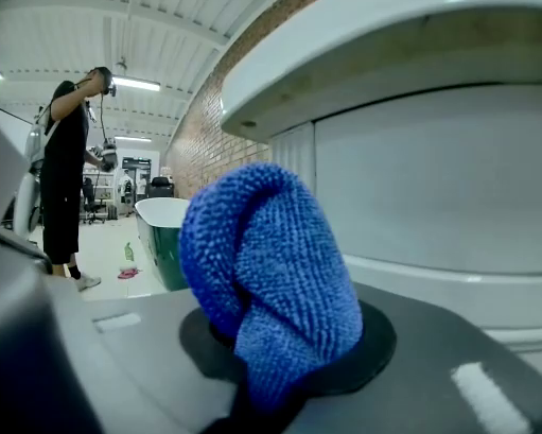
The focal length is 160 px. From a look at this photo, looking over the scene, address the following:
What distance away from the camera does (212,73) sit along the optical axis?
158.6cm

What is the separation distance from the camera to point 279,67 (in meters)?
0.057

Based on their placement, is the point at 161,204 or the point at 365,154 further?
the point at 161,204

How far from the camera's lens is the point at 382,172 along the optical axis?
0.069 meters

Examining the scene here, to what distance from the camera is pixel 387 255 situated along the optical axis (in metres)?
0.072

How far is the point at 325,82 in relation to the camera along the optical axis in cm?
6.0

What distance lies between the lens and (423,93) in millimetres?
44

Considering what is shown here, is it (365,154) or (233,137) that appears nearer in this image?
(365,154)

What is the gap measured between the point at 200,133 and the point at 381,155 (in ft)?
7.301

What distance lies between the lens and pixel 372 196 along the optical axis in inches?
2.96

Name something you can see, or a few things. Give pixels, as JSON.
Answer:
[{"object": "cloth", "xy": [268, 276]}]

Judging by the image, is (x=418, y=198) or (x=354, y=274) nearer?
(x=418, y=198)

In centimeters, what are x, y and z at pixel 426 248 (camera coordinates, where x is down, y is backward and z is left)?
(1.8, -5.6, -7.4)

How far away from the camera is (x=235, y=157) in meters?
1.118

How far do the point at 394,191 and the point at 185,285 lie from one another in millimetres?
1362

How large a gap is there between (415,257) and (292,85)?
0.359 feet

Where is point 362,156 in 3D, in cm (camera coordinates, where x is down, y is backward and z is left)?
(-3.3, -7.6, -5.1)
